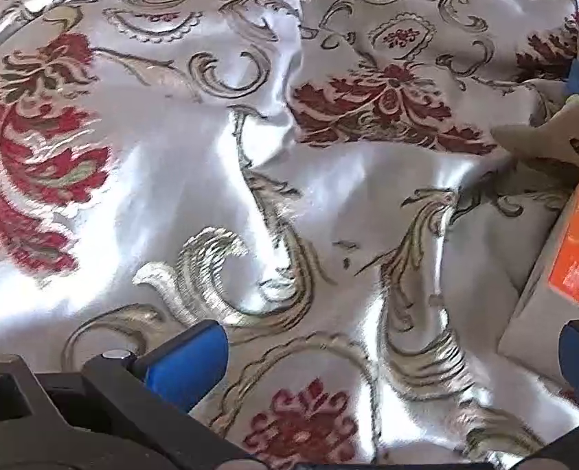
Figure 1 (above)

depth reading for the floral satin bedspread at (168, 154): 0.223 m
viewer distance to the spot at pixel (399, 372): 0.192 m
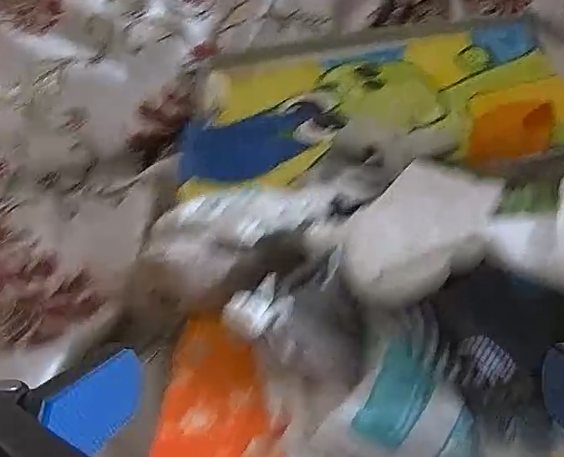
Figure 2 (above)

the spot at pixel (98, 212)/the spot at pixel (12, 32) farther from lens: The spot at pixel (12, 32)
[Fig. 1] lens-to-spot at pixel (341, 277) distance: 0.224 m
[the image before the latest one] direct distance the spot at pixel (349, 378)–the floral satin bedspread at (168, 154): 0.123 m
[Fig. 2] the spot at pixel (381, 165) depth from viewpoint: 0.394 m
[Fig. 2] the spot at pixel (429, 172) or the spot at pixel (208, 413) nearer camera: The spot at pixel (208, 413)
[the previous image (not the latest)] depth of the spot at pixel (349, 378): 0.170 m
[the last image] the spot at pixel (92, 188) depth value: 0.497 m
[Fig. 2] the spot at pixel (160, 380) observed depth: 0.295 m
